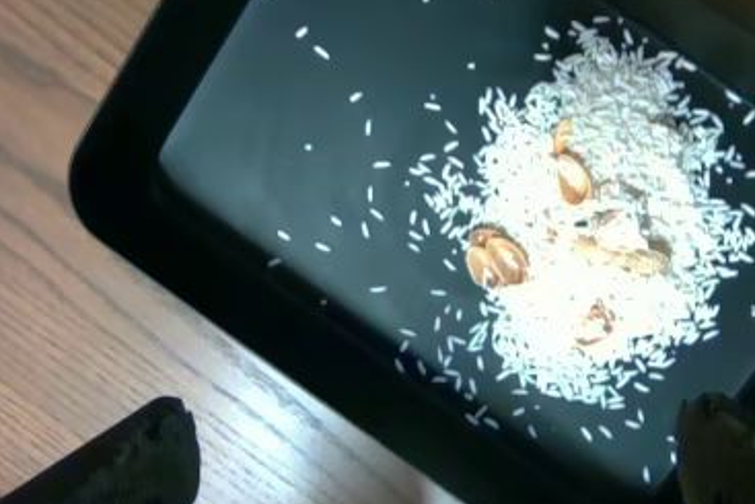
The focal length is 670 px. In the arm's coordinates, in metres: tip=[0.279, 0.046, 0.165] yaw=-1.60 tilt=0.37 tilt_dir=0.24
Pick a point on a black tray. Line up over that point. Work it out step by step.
Black tray: at (560, 490)
Spot straight below the gripper: (472, 238)
Error right in the picture ~ 0.038 m
Error up in the picture ~ -0.104 m
Picture right, in the arm's axes = (cos(yaw), sin(yaw)) = (cos(-1.60), sin(-1.60)) = (-0.029, -1.000)
Picture up, in the arm's axes = (-sin(yaw), cos(yaw)) = (1.000, -0.029)
Move = error right * picture right + error up * picture up = 0.038 * (-0.029, -1.000) + (-0.104) * (1.000, -0.029) = (-0.105, -0.035) m
New position = tip + move = (0.279, 0.046) + (-0.105, -0.035) = (0.174, 0.011) m
Distance to move = sqrt((-0.105)**2 + (-0.035)**2) = 0.111 m
Lined up before the move (within 0.02 m)? 0.111 >= 0.02, so no
